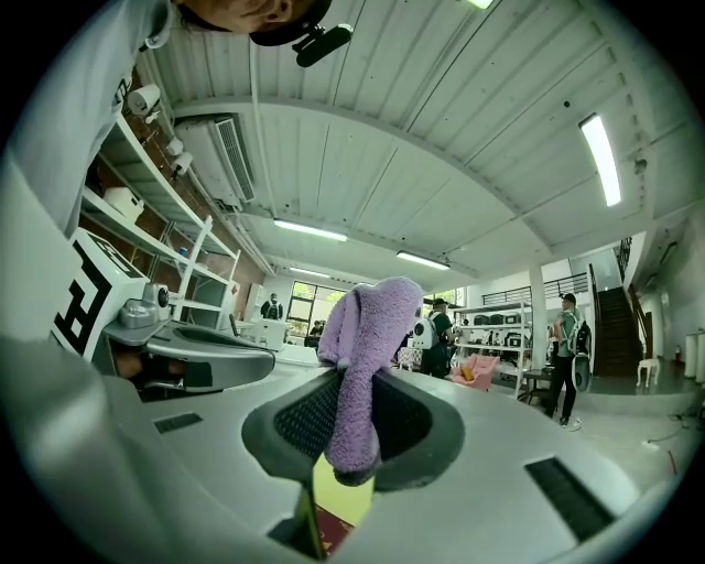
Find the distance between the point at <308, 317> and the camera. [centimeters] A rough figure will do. 475 centimeters, roughly.
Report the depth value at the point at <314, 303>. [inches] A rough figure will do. Somewhere near 191 inches.
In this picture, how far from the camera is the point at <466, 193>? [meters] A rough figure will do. Around 1.82 meters.
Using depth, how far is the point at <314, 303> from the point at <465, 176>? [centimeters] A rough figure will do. It comes to 458 centimeters.
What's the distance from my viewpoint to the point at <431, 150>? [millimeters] 1314 millimeters or so.
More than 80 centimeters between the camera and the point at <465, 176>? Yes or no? yes
